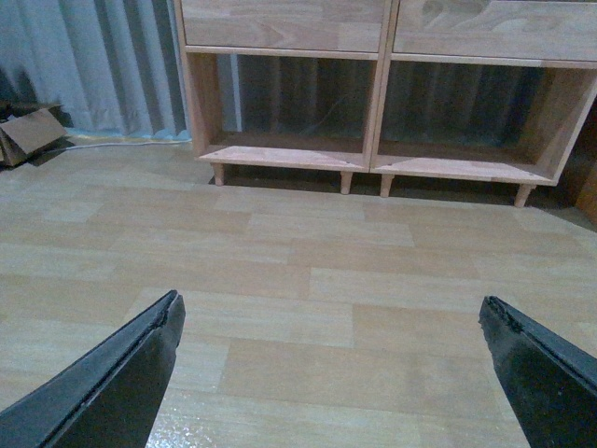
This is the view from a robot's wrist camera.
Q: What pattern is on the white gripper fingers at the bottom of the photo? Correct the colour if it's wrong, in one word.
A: Black
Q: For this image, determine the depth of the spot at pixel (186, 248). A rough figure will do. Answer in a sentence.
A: It's about 100 cm away.
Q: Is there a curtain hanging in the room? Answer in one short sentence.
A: Yes, a curtain is hanging at the left.
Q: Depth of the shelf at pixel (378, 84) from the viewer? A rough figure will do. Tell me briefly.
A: Estimated at 112 cm.
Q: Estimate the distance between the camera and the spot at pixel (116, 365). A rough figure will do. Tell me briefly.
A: Around 7 cm.
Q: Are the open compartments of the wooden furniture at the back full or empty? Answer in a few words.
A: They look empty.
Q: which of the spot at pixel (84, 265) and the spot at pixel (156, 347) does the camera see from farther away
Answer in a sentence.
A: The farther one is the spot at pixel (84, 265).
